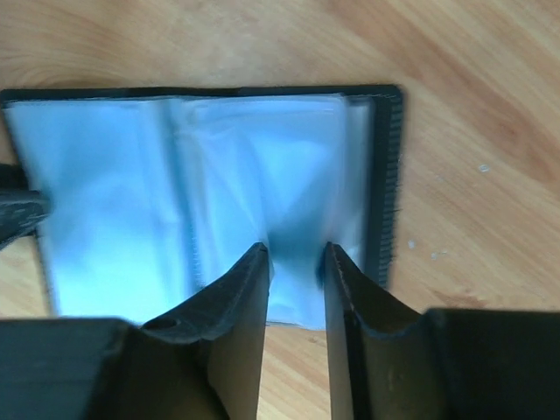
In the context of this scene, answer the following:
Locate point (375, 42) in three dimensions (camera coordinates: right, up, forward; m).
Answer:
(0.033, 0.058, 0.127)

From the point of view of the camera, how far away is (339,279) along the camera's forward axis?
0.330 ft

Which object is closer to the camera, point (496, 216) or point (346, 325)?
point (346, 325)

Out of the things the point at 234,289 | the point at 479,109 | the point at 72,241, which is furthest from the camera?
the point at 72,241

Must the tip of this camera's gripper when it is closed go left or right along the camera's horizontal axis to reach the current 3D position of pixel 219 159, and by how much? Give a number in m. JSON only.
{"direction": "left", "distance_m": 0.023}

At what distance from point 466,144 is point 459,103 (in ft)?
0.051

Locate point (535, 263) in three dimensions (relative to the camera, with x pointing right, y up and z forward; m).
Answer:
(0.104, -0.022, 0.148)

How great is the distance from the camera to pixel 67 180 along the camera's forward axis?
15.5 cm

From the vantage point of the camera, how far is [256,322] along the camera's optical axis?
11.1 centimetres

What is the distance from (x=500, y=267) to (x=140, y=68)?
0.532 feet

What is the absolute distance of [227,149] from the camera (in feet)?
0.462

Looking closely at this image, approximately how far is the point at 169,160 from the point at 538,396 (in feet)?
0.452

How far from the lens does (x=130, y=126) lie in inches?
5.68

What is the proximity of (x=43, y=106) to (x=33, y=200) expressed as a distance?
37 mm

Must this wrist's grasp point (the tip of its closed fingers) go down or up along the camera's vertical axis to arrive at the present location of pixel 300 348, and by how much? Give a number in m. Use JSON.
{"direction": "down", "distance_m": 0.049}

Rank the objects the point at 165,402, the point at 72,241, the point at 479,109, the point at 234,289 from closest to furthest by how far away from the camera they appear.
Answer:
the point at 165,402 → the point at 234,289 → the point at 479,109 → the point at 72,241

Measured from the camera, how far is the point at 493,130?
0.132m

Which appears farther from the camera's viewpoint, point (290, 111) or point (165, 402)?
point (290, 111)

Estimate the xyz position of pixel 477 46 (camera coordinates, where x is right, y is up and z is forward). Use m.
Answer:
(0.067, 0.055, 0.123)

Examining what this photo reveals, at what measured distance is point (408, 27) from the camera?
0.124m

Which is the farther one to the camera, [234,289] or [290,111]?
[290,111]

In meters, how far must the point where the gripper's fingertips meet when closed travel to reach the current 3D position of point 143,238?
0.058

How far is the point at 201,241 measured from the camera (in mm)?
157

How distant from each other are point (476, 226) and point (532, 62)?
61 mm

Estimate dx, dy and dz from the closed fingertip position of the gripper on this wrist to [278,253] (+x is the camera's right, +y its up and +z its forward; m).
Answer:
(0.000, 0.000, 0.002)

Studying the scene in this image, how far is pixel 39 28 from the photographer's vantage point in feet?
0.462

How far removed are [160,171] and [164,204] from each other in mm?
14
